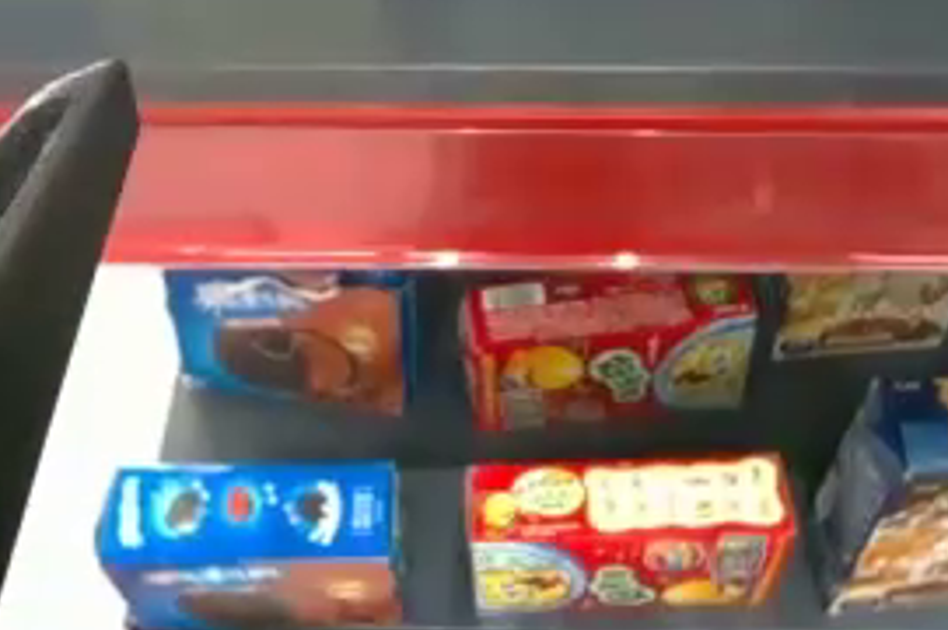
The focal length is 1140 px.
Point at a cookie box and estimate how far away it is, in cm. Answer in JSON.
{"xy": [243, 547], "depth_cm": 53.5}
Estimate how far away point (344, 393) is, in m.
0.657
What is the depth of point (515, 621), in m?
0.579
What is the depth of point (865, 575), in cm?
55.2
